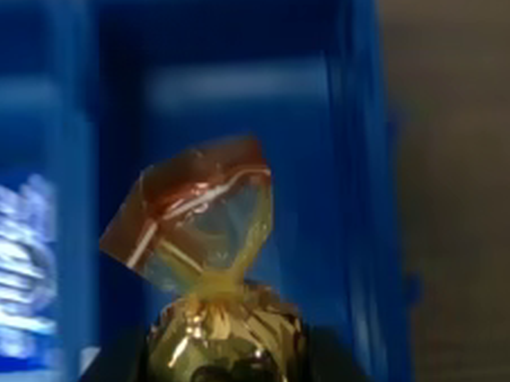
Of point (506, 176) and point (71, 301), point (71, 301) is higher.
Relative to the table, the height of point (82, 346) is 0.083m.
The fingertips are 0.205m off the table.
